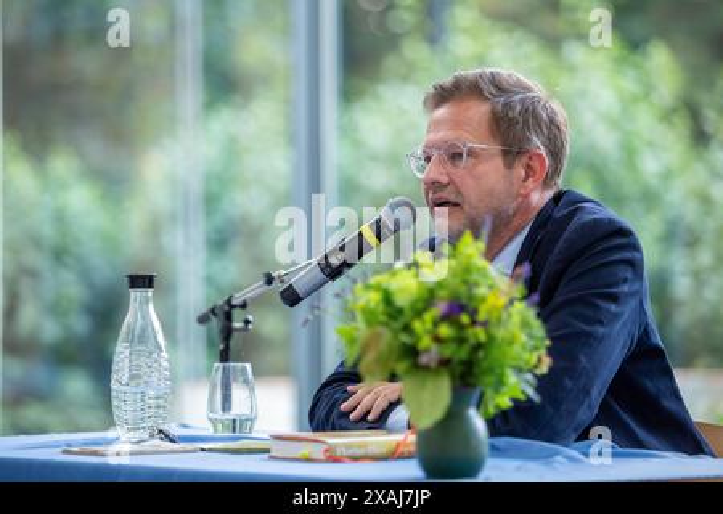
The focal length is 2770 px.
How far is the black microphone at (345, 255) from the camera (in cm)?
460.2
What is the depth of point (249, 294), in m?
5.047
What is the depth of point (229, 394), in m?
5.051
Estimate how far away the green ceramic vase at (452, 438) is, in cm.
333.2
